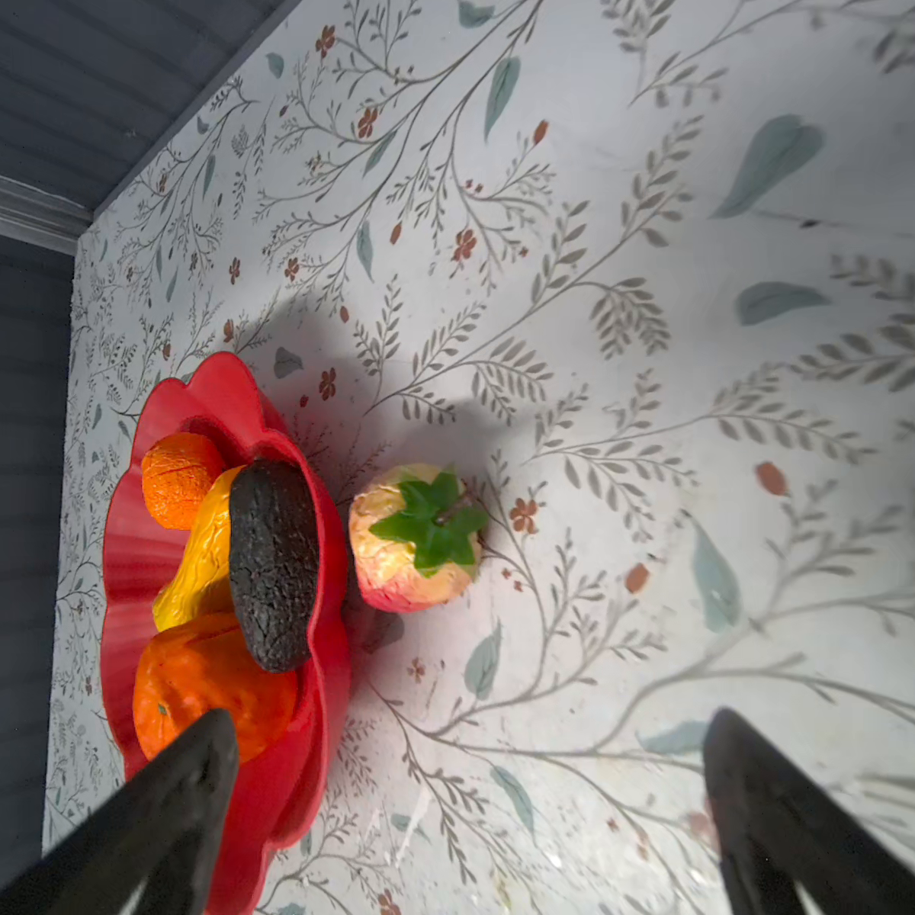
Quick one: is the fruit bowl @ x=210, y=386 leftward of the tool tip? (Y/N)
Y
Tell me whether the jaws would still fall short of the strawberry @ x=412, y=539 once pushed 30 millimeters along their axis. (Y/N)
Y
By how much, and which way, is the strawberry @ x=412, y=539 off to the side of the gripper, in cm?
1.8 centimeters left
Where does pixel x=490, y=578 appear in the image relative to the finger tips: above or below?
above
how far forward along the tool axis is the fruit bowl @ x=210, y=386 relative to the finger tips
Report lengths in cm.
19.8 centimeters
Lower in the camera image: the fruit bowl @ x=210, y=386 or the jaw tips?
the jaw tips
